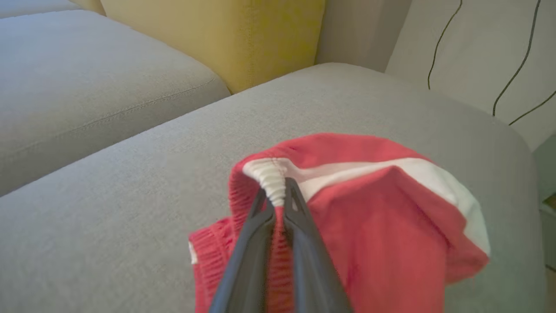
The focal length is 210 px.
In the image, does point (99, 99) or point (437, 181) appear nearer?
point (437, 181)

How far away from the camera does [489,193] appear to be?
0.25m

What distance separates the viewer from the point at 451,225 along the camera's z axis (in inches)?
4.22

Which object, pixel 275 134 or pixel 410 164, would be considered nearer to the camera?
pixel 410 164

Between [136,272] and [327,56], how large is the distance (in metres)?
0.74

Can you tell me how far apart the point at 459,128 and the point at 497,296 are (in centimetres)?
27.7

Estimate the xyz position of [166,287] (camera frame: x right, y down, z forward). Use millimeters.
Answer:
(-79, 86, 146)

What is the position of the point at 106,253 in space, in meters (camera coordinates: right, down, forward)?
(-0.133, 0.068, 0.159)

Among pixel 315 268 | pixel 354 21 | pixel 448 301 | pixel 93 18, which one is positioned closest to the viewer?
pixel 315 268

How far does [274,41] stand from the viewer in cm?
53.7

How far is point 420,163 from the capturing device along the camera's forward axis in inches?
4.59

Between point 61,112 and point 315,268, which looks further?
point 61,112

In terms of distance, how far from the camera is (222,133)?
0.28 m

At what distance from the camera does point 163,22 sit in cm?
65.9

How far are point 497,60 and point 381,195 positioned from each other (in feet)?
2.68

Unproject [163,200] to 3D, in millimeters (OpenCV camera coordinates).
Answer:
(-107, 33, 197)

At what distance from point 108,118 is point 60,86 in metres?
0.12

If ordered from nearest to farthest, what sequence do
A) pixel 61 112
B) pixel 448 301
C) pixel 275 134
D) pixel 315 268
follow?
1. pixel 315 268
2. pixel 448 301
3. pixel 275 134
4. pixel 61 112

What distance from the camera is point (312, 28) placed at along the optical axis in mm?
609

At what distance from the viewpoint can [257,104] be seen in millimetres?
343

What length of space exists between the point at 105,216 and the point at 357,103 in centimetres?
37.4

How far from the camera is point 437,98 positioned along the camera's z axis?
0.43m

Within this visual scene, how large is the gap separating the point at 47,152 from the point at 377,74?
2.229 feet
